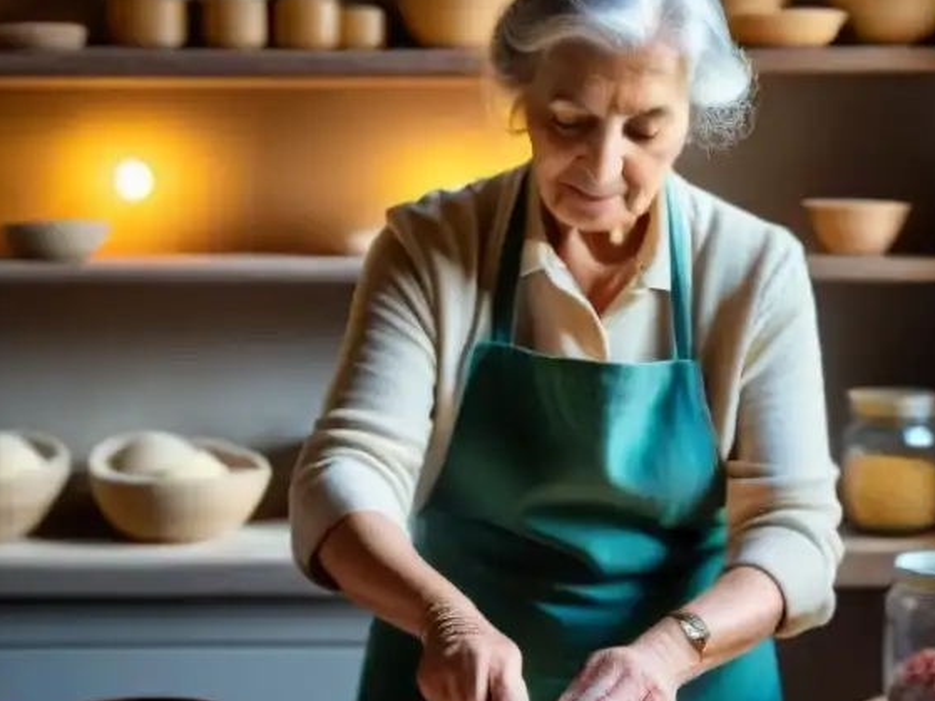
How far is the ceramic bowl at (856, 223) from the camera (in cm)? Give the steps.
Opposite edges: (804, 209), (911, 209)
Real size ≈ 18.8 cm
Size in the image = 911 - 804 = 107 px
Focal length ≈ 1950 px
Depth = focal length × real size / size in the image = 1950 × 18.8 / 107 = 342.6 cm
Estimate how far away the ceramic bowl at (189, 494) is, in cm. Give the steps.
Opposite edges: (86, 464), (265, 493)
Real size ≈ 31.2 cm
Size in the image = √((265 - 86)² + (493 - 464)²) = 181 px
Depth = focal length × real size / size in the image = 1950 × 31.2 / 181 = 336.1 cm
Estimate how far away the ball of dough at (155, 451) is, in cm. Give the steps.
Opposite edges: (110, 455), (202, 455)
Real size ≈ 16.5 cm
Size in the image = 202 - 110 = 92 px
Depth = focal length × real size / size in the image = 1950 × 16.5 / 92 = 349.7 cm
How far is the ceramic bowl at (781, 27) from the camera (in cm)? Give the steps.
Opposite edges: (731, 25), (845, 25)
Real size ≈ 19.8 cm
Size in the image = 845 - 731 = 114 px
Depth = focal length × real size / size in the image = 1950 × 19.8 / 114 = 338.7 cm
